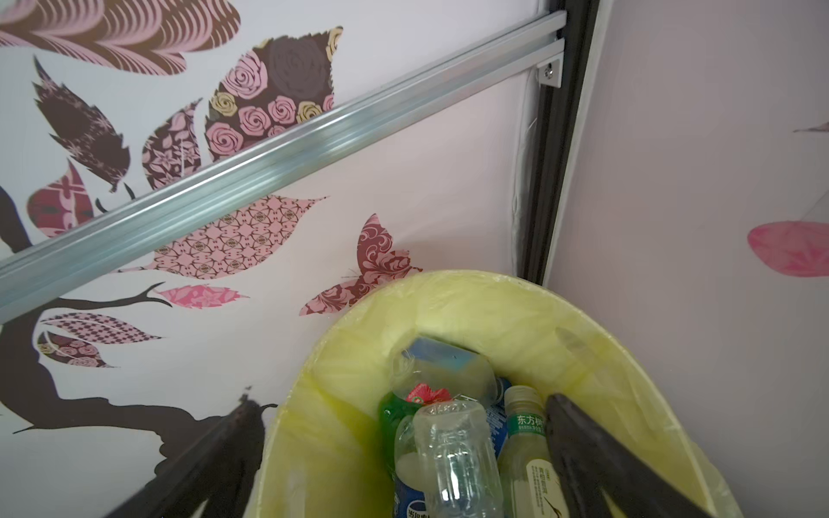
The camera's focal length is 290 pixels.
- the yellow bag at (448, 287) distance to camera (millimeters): 276
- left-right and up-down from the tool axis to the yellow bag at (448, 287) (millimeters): right 46 / down 70
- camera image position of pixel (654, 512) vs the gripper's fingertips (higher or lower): lower
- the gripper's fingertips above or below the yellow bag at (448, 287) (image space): below
